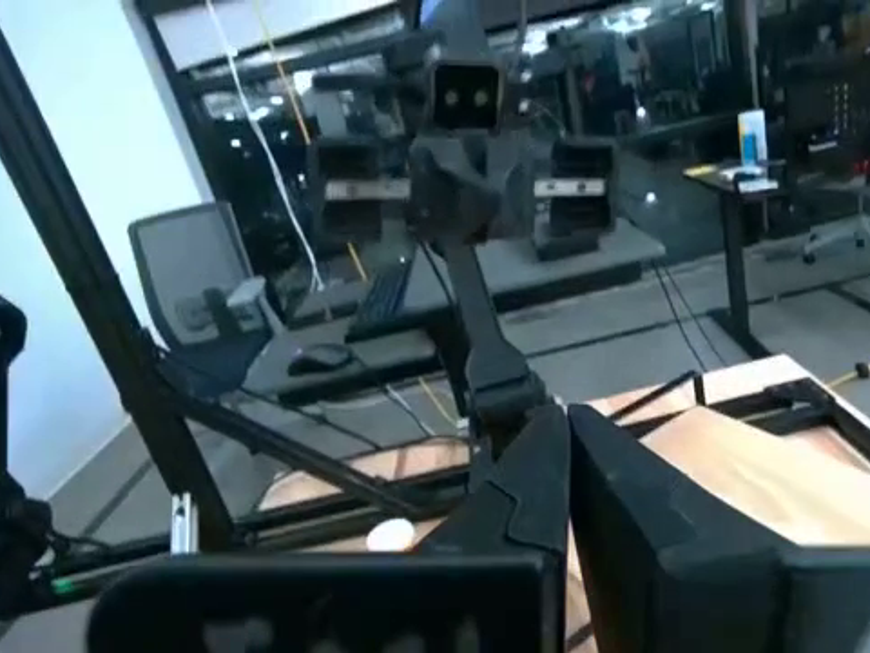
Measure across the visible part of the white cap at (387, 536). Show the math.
Real span ~ 4.4 cm
Edges: (368, 536), (414, 536)
Span in the image = 414 - 368 = 46 px
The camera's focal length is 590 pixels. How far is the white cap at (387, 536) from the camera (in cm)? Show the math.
Distance from the camera = focal length * real span / span in the image = 590 * 4.4 / 46 = 56.4 cm
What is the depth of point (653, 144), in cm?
361.0
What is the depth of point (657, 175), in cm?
365.0
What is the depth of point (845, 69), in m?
2.008
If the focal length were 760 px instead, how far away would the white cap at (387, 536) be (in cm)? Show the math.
Distance from the camera = focal length * real span / span in the image = 760 * 4.4 / 46 = 72.7 cm
